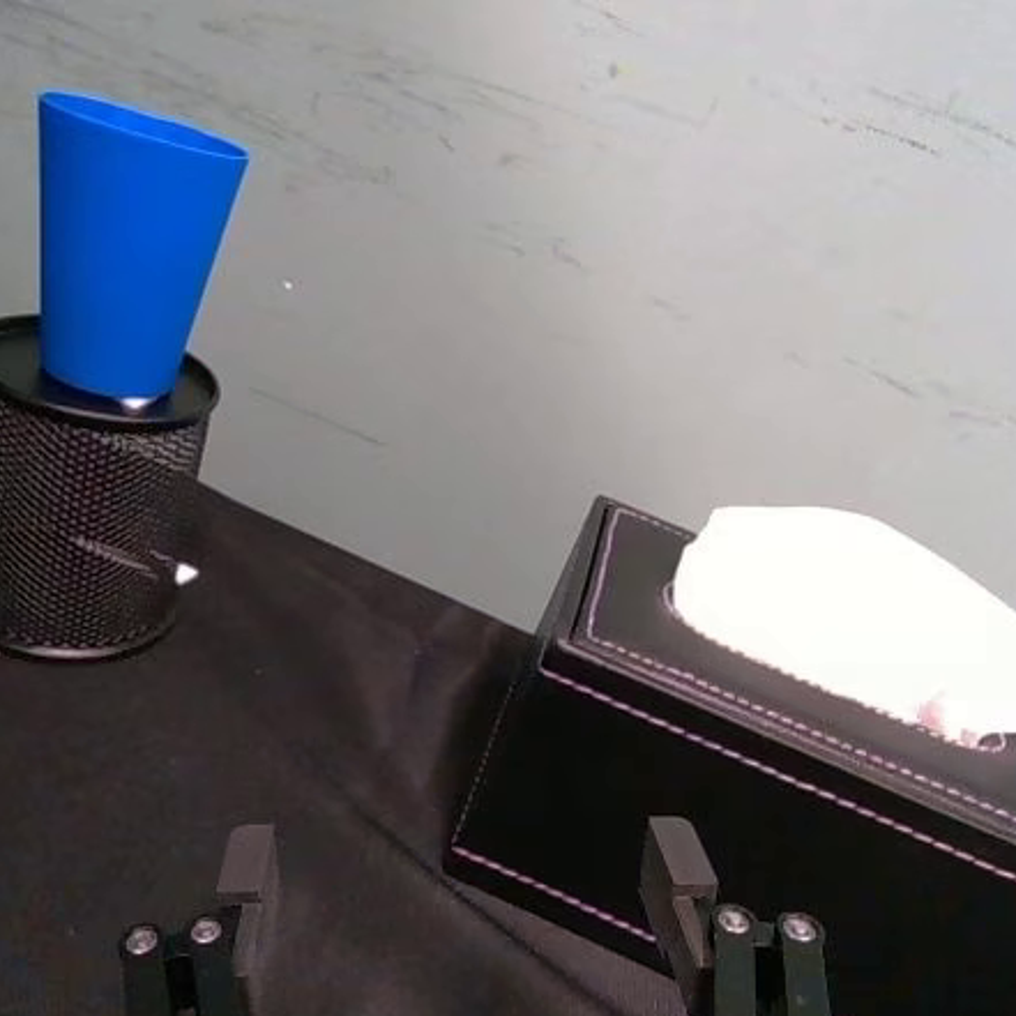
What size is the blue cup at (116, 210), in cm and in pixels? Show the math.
Physical size ≈ 9.2 cm
Endpoints: (61, 380), (148, 115)
Size in the image = √((148 − 61)² + (380 − 115)²) = 279 px
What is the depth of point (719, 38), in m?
0.541
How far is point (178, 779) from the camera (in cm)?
29.0
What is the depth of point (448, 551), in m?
0.735
